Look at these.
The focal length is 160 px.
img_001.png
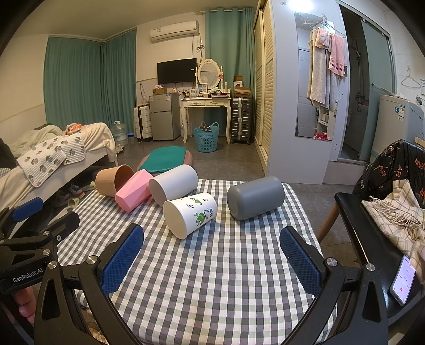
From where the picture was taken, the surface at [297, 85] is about 100 cm away.
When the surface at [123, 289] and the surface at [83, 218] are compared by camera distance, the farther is the surface at [83, 218].
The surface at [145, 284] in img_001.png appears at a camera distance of 19 cm.
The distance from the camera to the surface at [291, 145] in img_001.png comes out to 125 cm.
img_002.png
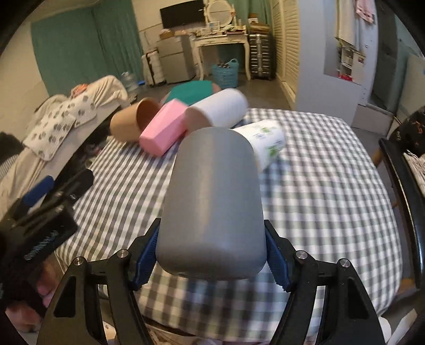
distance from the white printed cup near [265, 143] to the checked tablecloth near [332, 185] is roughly 12 cm
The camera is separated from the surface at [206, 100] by 24 cm.
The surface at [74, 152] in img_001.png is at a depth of 101 cm.
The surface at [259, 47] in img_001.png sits 166 cm from the camera.
